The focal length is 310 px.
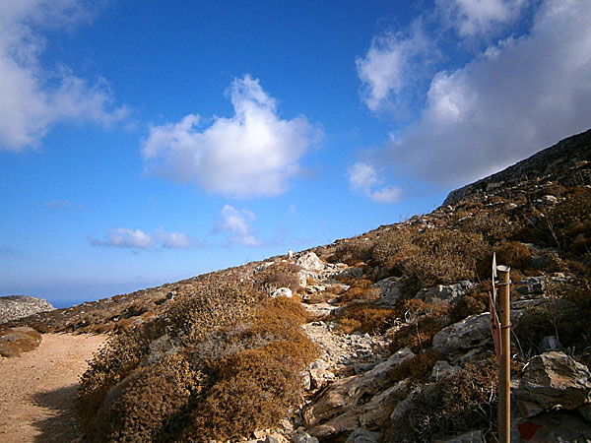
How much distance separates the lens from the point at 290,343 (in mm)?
7723

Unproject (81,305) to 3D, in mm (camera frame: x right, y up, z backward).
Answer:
(-25678, -10094, -37312)

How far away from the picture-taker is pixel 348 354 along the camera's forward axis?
26.6 ft

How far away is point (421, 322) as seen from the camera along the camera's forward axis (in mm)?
7941

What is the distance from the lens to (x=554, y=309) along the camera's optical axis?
5.31 m

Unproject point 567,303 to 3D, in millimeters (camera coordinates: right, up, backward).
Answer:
(4894, -1478, -5594)

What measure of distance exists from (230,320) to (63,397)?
7.07 metres

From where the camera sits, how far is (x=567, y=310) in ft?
17.7

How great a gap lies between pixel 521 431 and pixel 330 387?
375cm

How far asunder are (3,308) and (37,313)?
5.23m

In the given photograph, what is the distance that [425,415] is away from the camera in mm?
4199

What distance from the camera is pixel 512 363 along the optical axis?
4547 millimetres

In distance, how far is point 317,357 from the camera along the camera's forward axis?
7.79m

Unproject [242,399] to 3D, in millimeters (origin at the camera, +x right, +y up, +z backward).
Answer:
(-991, -3342, -5852)

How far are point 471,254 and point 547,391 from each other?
27.4 ft

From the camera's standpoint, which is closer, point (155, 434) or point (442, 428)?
point (442, 428)

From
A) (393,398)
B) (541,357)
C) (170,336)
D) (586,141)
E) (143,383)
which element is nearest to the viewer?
(541,357)

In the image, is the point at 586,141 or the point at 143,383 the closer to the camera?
the point at 143,383

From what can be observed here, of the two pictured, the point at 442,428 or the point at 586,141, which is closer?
the point at 442,428

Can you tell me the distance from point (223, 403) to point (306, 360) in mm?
2244

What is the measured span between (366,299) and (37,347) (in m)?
21.3

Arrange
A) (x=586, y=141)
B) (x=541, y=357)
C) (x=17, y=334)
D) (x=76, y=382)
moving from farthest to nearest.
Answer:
(x=586, y=141) → (x=17, y=334) → (x=76, y=382) → (x=541, y=357)

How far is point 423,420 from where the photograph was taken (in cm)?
411
